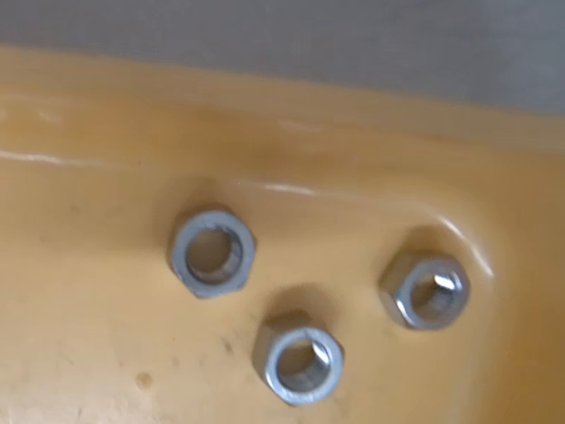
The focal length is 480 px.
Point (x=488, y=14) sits 7 inches from the camera.
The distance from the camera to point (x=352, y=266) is 7 inches.
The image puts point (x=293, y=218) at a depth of 6 inches.
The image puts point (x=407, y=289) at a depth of 7 inches.
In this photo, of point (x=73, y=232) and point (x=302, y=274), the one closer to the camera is point (x=73, y=232).
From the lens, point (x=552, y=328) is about 7 inches away.
